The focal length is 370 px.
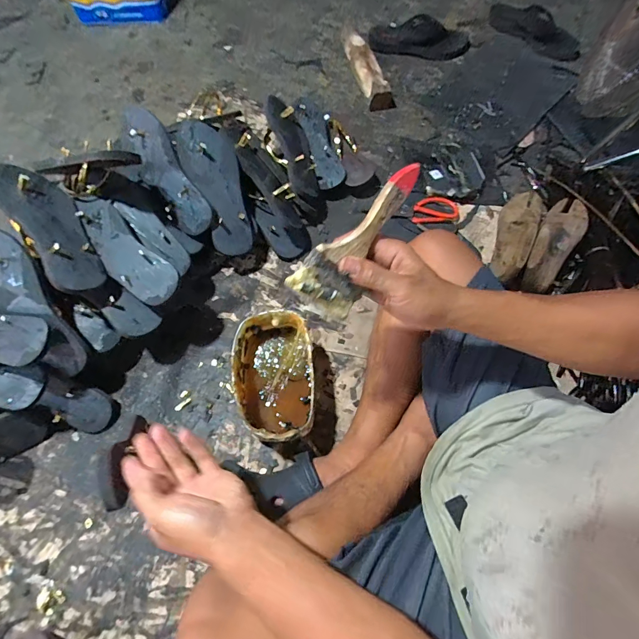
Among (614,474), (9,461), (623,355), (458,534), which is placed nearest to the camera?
(614,474)

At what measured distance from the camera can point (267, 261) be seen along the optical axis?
29.40 inches

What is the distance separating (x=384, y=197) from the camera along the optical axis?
34.4cm

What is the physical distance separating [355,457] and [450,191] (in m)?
0.584

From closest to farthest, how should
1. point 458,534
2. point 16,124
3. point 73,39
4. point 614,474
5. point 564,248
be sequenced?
point 614,474, point 458,534, point 564,248, point 16,124, point 73,39

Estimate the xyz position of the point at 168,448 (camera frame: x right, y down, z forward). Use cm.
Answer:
(-16.3, 13.9, 39.8)

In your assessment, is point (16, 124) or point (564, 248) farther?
point (16, 124)

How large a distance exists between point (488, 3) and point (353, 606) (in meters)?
1.392

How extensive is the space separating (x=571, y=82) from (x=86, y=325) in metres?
1.260

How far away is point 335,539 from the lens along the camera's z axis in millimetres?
410

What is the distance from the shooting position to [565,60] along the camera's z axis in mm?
929

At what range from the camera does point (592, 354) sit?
1.203 feet

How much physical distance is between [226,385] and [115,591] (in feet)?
1.071

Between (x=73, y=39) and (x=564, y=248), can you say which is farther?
(x=73, y=39)

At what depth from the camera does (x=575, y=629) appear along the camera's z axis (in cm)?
21.0

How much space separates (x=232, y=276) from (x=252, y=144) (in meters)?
0.269

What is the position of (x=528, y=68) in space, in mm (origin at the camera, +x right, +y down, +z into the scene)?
(542, -649, 936)

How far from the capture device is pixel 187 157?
632 mm

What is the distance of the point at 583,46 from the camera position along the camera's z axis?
3.012 ft

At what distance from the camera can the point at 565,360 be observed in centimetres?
38.2

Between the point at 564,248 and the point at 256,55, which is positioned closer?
the point at 564,248

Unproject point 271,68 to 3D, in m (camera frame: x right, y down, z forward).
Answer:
(-0.129, -0.670, 0.973)

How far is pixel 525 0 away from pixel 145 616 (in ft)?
5.331
